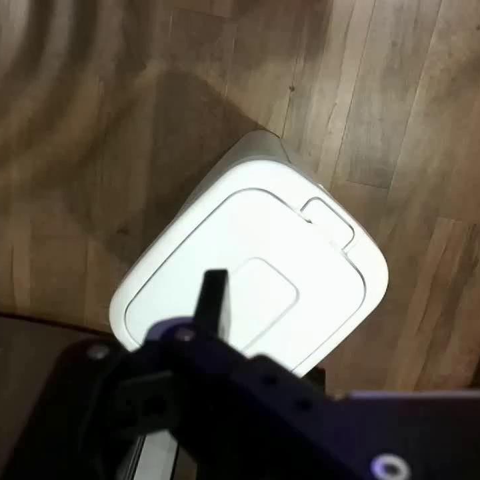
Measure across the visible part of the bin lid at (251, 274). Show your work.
Actual size: about 29.8 cm
Endpoints: (163, 261), (365, 293)
Size in the image = sqrt((365 - 163)^2 + (293 - 261)^2) = 205 px
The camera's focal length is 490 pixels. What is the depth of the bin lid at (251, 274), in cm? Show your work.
Distance = focal length * actual size / size in the image = 490 * 29.8 / 205 = 71.2 cm
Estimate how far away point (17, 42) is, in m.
1.124
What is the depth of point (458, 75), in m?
1.178
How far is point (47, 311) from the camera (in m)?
1.365
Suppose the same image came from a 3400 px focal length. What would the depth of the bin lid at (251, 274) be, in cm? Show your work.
Distance = focal length * actual size / size in the image = 3400 * 29.8 / 205 = 494.2 cm
